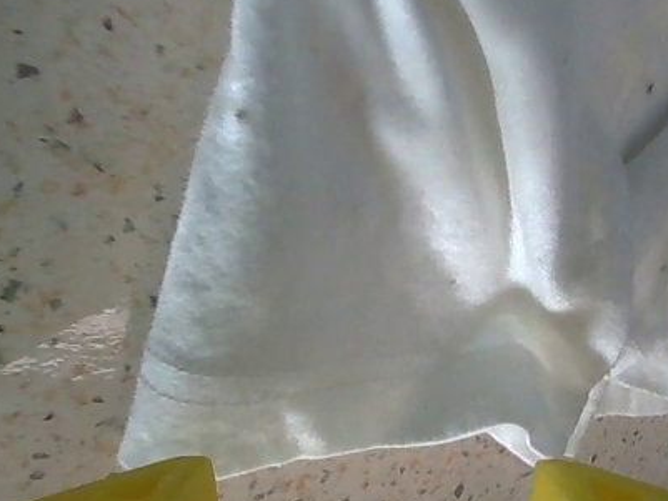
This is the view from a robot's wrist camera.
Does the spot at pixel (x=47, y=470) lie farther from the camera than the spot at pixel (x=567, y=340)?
no
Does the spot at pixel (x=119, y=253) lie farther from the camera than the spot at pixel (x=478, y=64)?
no
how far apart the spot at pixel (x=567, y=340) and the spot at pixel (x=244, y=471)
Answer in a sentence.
It's about 3.2 inches.
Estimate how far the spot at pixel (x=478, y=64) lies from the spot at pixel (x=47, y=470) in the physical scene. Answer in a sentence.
My estimate is 4.6 inches.
